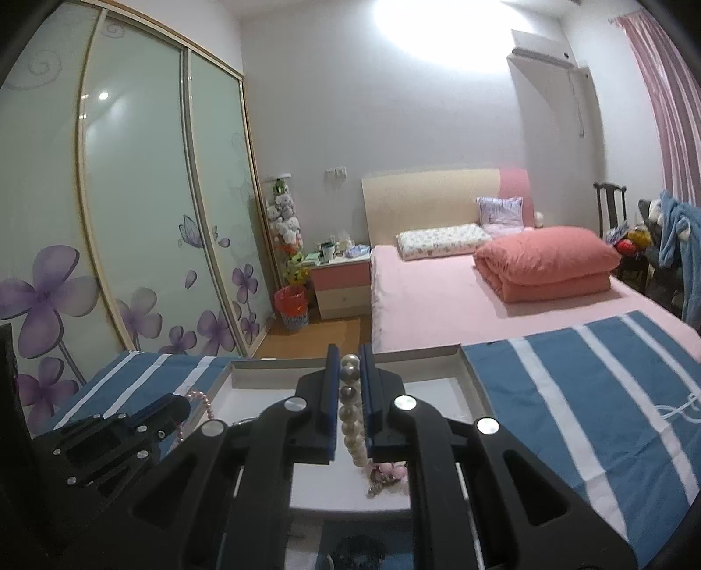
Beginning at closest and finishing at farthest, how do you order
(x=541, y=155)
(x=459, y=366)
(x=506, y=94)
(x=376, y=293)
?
(x=459, y=366), (x=376, y=293), (x=506, y=94), (x=541, y=155)

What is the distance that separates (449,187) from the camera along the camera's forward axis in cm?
191.8

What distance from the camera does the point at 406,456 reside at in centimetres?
6.6

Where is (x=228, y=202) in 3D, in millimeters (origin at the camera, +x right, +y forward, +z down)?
(-829, 1648, -571)

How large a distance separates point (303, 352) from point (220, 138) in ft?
5.288

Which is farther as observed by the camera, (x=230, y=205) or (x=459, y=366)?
(x=230, y=205)

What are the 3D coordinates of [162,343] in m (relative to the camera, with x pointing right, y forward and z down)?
(-0.852, 0.992, 0.262)

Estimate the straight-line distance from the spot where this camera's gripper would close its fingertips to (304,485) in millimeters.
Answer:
166

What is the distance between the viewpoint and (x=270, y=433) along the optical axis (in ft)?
0.214

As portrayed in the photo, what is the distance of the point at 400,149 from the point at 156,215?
5.816 ft

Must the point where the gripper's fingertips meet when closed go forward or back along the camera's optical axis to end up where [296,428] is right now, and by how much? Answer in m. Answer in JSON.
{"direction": "back", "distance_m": 0.057}

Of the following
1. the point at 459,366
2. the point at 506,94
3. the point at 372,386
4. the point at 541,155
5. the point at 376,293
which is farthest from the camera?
the point at 541,155

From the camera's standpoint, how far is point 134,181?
84.9 cm

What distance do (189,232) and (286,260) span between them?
94.6 cm

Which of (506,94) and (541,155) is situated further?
(541,155)

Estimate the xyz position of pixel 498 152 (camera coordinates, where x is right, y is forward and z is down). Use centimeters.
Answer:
(126.0, 182.0, -112.9)

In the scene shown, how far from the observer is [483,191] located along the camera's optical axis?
1880 millimetres

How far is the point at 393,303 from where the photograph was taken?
1.214 metres

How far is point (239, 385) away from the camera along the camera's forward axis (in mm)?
346

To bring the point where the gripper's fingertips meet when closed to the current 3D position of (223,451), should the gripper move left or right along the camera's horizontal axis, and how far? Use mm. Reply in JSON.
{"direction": "left", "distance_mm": 36}

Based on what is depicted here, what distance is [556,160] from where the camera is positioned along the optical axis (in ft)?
5.716

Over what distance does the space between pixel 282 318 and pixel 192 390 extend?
1705mm

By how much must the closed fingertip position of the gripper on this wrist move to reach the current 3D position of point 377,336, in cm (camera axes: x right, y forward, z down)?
(10.6, 88.4, 15.6)

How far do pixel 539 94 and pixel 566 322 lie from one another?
89.52 inches

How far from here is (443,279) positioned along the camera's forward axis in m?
1.370

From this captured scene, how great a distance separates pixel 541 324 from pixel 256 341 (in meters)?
1.758

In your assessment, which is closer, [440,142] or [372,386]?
[372,386]
